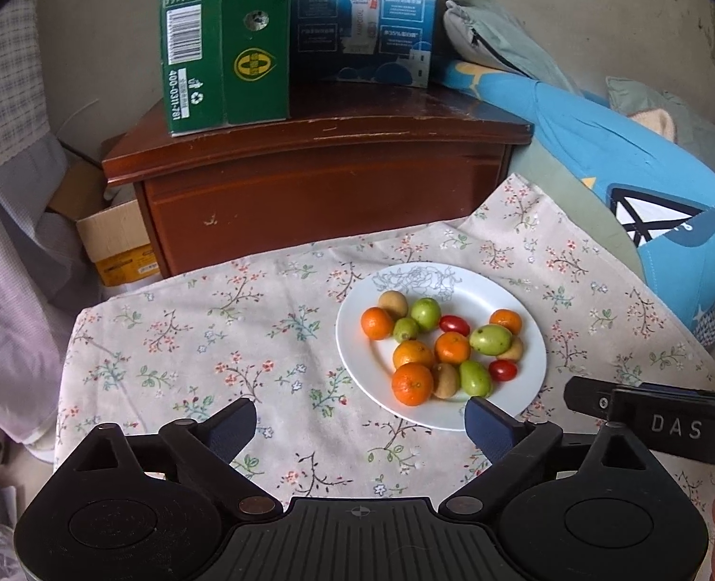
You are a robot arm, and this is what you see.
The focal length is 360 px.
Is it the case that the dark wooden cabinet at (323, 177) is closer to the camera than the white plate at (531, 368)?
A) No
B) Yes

A

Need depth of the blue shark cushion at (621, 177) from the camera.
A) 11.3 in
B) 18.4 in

A

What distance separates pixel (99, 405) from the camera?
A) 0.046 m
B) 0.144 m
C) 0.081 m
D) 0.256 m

D

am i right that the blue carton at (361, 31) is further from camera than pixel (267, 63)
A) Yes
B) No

A

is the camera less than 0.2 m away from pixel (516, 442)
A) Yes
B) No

A

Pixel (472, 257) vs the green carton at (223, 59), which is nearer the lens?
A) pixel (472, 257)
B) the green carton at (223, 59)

B

